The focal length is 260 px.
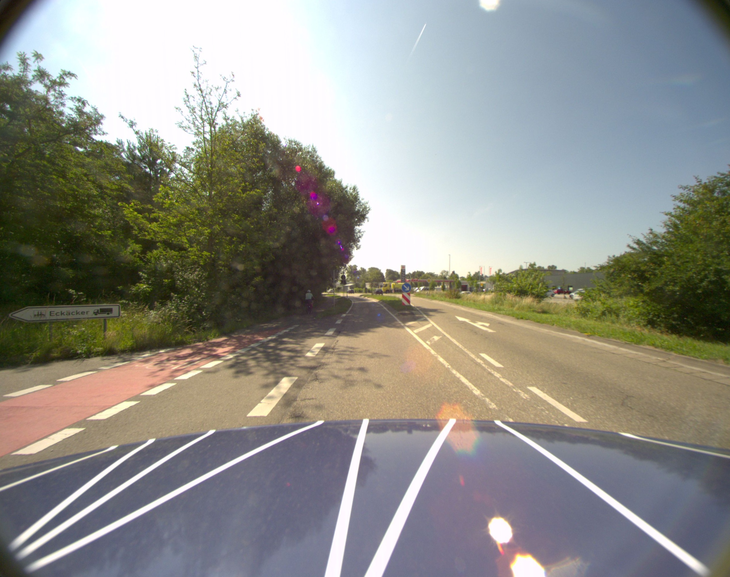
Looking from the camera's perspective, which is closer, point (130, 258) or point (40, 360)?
point (40, 360)

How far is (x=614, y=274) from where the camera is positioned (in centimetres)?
799

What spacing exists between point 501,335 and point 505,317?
406 centimetres

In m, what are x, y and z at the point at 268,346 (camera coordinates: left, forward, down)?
(3.14, 8.19, 1.74)

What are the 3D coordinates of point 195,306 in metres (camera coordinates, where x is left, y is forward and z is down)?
(7.28, 10.94, 0.64)

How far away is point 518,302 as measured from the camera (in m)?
21.5

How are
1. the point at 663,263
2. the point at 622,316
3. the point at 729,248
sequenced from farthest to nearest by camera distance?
the point at 622,316 > the point at 663,263 > the point at 729,248

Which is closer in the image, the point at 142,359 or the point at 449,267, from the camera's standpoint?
the point at 142,359

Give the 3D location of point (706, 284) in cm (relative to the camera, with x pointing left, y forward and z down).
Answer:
(-823, 620, -17)

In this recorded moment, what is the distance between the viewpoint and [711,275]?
6.17m

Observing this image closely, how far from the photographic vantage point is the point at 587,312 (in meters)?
12.2

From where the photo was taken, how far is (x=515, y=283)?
74.5 ft

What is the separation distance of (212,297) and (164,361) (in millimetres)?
5901

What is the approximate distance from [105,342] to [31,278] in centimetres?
1269

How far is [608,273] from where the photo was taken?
810cm

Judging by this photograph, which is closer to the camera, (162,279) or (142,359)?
(142,359)

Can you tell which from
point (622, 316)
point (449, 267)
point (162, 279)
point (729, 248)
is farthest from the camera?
point (449, 267)

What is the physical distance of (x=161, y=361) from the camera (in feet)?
21.2

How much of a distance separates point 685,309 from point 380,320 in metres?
10.9

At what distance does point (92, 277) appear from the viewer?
42.8 feet

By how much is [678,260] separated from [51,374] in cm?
1556

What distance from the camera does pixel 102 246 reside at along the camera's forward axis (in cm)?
1384

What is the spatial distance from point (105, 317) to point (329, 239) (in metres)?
13.4
